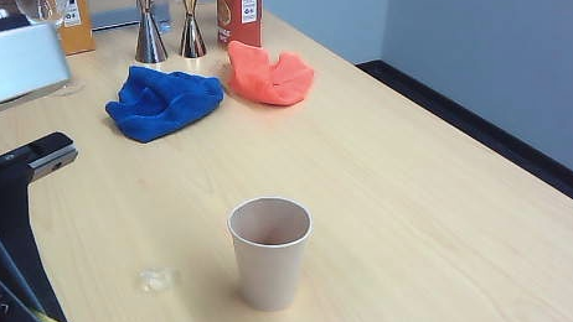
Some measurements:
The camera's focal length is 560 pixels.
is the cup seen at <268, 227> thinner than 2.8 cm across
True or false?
false

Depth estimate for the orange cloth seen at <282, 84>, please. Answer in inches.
~35 in

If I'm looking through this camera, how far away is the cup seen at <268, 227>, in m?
~0.55 m

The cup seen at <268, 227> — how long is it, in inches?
~4 in

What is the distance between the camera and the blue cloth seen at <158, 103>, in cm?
~85 cm

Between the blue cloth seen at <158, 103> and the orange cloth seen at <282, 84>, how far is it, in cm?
~20 cm

